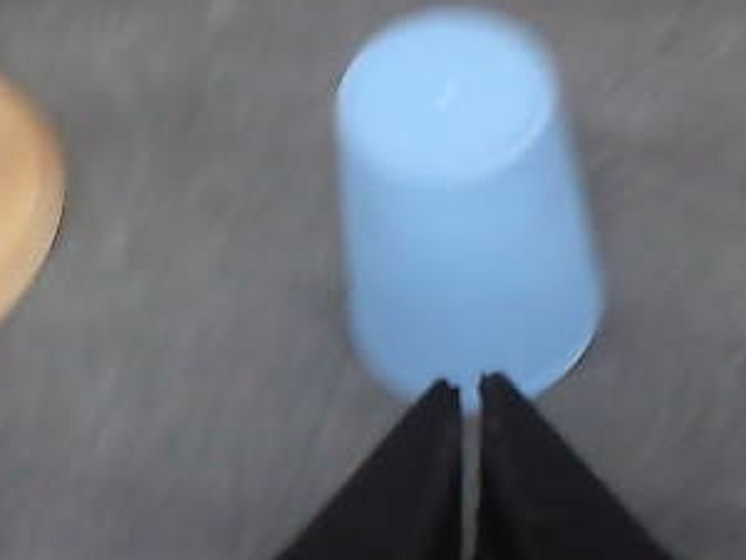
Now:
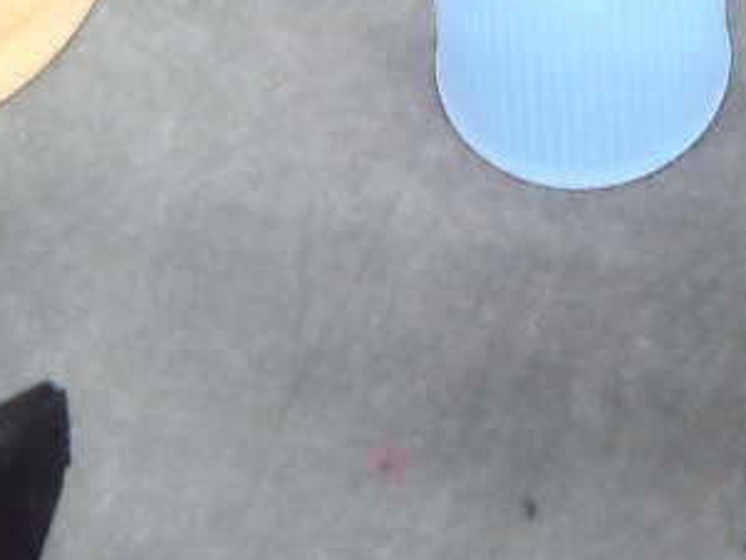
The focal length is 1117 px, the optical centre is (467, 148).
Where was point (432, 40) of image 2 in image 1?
[344, 291]
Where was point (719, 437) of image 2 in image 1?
out of view
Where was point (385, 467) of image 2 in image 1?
out of view
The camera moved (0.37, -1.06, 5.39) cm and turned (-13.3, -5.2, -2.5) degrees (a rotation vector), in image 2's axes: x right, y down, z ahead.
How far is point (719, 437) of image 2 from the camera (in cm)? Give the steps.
In image 1: out of view, so can't triangulate
Depth by eye ≈ 27.3 cm
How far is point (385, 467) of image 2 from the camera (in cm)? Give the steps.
In image 1: out of view, so can't triangulate
Depth by eye ≈ 27.9 cm
